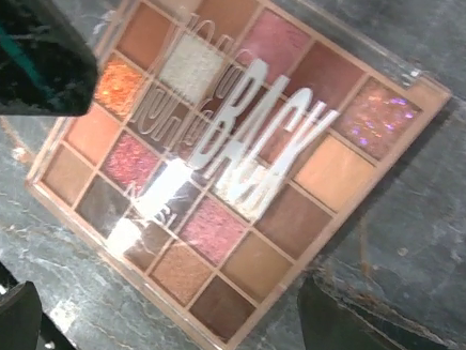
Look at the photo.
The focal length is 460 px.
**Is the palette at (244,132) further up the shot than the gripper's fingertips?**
Yes

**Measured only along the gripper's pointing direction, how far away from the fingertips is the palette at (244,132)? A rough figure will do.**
4 cm

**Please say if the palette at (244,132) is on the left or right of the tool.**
Right

